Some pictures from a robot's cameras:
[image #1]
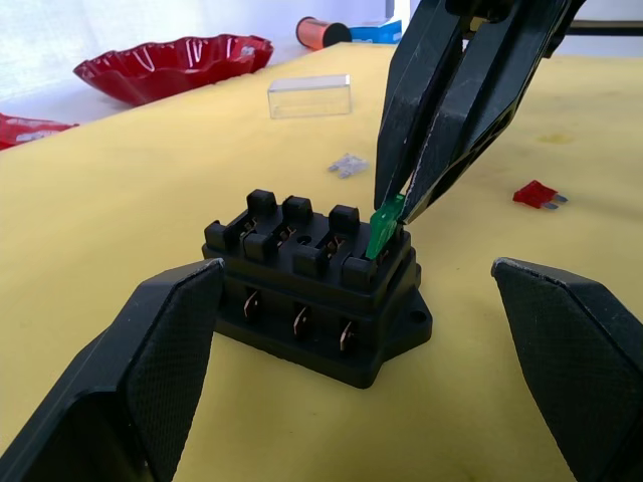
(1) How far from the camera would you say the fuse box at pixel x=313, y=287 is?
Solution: 11.9 cm
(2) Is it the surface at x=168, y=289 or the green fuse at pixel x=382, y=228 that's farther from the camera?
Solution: the green fuse at pixel x=382, y=228
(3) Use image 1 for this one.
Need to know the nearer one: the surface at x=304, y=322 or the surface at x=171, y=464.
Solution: the surface at x=171, y=464
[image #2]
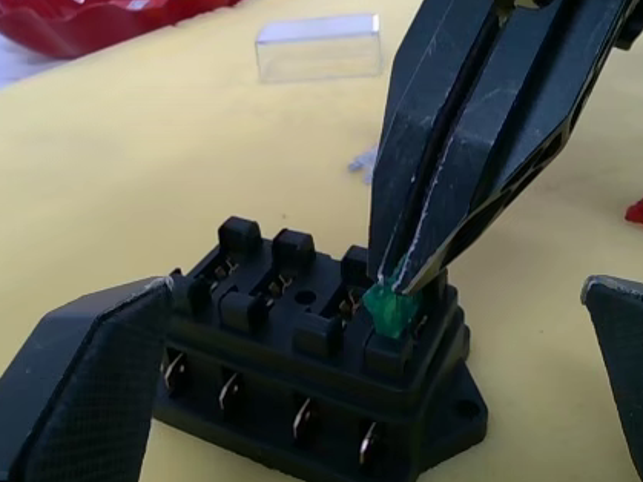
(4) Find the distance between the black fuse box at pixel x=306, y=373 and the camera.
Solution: 12.6 cm
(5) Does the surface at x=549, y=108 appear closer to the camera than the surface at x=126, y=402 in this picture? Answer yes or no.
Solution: no
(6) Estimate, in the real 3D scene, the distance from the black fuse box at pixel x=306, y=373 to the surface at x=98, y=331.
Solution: 6.1 cm
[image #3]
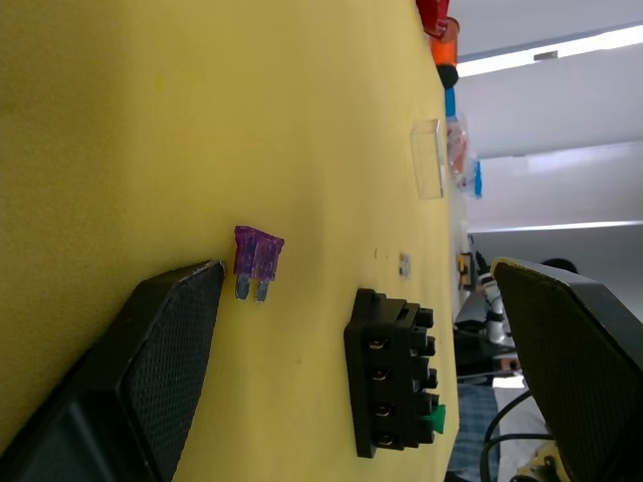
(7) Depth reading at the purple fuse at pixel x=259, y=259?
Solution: 10.4 cm
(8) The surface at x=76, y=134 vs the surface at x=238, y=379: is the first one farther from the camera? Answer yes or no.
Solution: no
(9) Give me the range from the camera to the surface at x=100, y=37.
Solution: 7.7 cm
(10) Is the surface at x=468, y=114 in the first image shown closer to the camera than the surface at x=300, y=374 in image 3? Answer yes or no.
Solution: yes
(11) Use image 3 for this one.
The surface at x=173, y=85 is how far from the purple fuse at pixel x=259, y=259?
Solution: 4.7 cm
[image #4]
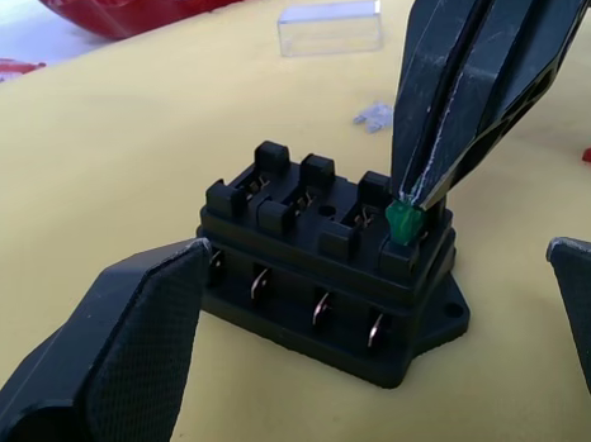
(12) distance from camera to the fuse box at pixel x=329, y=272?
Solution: 12.9 cm
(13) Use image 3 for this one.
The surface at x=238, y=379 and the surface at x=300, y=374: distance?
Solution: 3.8 cm
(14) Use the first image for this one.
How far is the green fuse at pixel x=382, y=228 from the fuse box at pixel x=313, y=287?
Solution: 2.7 cm
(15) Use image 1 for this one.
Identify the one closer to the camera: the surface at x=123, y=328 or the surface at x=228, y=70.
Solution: the surface at x=123, y=328
